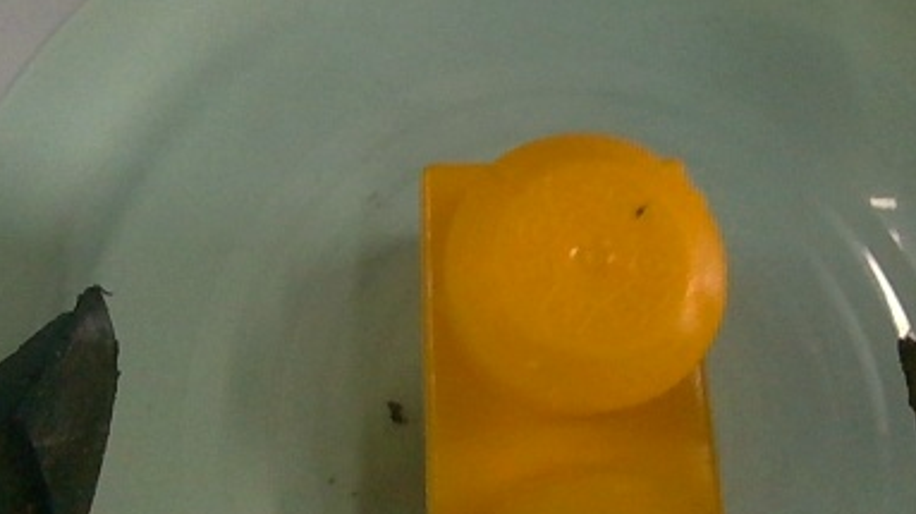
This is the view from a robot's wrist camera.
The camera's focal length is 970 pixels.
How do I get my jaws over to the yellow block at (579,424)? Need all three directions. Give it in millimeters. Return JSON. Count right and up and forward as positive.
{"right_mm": 7, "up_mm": -1, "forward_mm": -9}
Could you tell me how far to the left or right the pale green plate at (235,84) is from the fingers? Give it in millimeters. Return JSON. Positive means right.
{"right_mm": -37}
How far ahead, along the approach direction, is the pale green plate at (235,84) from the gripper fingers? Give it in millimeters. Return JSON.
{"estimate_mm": 61}
